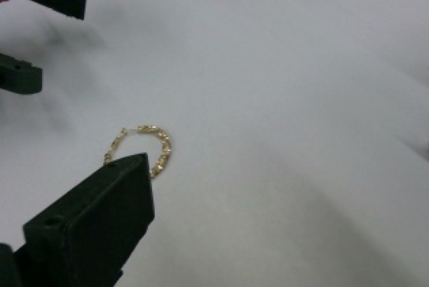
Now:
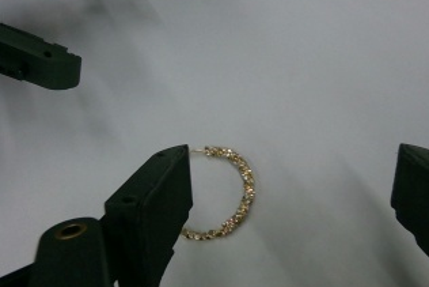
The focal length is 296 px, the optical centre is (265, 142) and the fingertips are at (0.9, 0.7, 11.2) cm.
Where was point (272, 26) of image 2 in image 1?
[190, 42]
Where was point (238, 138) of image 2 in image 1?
[162, 120]
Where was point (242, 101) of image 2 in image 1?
[166, 95]
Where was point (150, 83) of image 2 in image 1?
[98, 89]
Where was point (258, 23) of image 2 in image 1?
[180, 41]
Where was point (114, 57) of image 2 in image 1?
[71, 74]
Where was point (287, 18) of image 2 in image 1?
[201, 35]
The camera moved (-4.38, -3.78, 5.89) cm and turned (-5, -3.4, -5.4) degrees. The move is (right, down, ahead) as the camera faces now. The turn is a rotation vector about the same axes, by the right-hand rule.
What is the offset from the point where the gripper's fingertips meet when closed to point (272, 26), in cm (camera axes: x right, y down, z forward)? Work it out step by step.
In image 1: (190, 42)
Lens distortion: small
Corrected for the turn = (190, 42) rotated by (5, 3.4, 5.4) degrees = (217, 8)
Parallax in x = 217 - 272 = -55 px
Pixels from centre = 217 - 265 = -48 px
Depth = (focal length * move right - pixels from centre * move ahead) / parallax = (296 * (-4.38) - (-48) * 5.89) / (-55) = (-1296.48 - (-282.72)) / (-55) = -1013.76 / (-55) = 18.4 cm
Right of the camera = (x - centre x) * depth / focal length = (272 - 265) * 18.4 / 296 = 0.4 cm
Down from the camera = (y - centre y) * depth / focal length = (26 - 142) * 18.4 / 296 = -7.2 cm
Offset = (right, down, depth) - fingertips = (0.4, -7.2, 18.4) - (0.9, 0.7, 11.2) = (-0.5, -7.9, 7.2) cm
Is that point where the fingertips would close? no
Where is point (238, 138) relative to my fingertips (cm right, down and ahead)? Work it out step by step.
In image 1: (162, 120)
Lens distortion: small
Corrected for the turn = (162, 120) rotated by (5, 3.4, 5.4) degrees = (184, 86)
Parallax in x = 184 - 238 = -54 px
Pixels from centre = 184 - 265 = -81 px
Depth = (focal length * move right - pixels from centre * move ahead) / parallax = (296 * (-4.38) - (-81) * 5.89) / (-54) = (-1296.48 - (-477.09)) / (-54) = -819.39 / (-54) = 15.2 cm
Right of the camera = (x - centre x) * depth / focal length = (238 - 265) * 15.2 / 296 = -1.4 cm
Down from the camera = (y - centre y) * depth / focal length = (138 - 142) * 15.2 / 296 = -0.2 cm
Offset = (right, down, depth) - fingertips = (-1.4, -0.2, 15.2) - (0.9, 0.7, 11.2) = (-2.3, -0.9, 4.0) cm
Is that point where the fingertips would close? no
